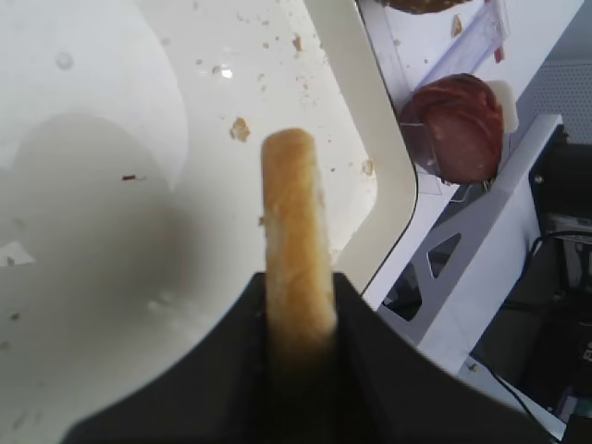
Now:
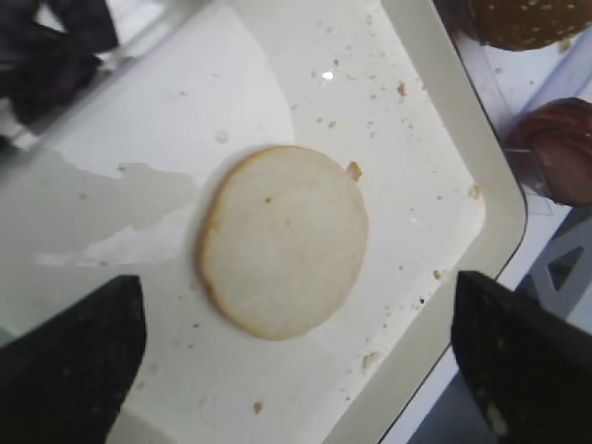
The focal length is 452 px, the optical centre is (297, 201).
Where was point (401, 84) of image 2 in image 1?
[297, 37]
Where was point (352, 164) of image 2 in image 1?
[239, 120]
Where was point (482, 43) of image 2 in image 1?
[384, 4]
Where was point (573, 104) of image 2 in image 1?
[466, 80]
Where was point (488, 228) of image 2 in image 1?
[380, 207]
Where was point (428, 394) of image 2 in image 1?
hidden
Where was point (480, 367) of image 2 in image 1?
on the gripper
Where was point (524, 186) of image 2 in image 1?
[415, 164]
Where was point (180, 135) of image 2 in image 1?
[2, 50]
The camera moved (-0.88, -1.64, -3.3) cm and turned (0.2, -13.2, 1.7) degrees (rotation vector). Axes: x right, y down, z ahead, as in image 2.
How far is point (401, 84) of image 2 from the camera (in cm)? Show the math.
Match in image 1: (297, 37)
Lens distortion: small
With the camera's turn undone = (297, 37) rotated by (-0.2, 13.2, -1.7) degrees = (398, 33)
Shift in y = 33 - 84 = -51 px
Pixels from centre = 33 - 201 = -168 px
Depth = (focal length * move down - pixels from centre * move ahead) / shift = (452 * (-1.64) - (-168) * (-3.3)) / (-51) = (-741.28 - 554.4) / (-51) = -1295.68 / (-51) = 25.4 cm
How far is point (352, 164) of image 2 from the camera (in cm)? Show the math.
Match in image 1: (239, 120)
Lens distortion: small
With the camera's turn undone = (239, 120) rotated by (-0.2, 13.2, -1.7) degrees = (341, 122)
Shift in y = 122 - 164 = -42 px
Pixels from centre = 122 - 201 = -79 px
Depth = (focal length * move down - pixels from centre * move ahead) / shift = (452 * (-1.64) - (-79) * (-3.3)) / (-42) = (-741.28 - 260.7) / (-42) = -1001.98 / (-42) = 23.9 cm
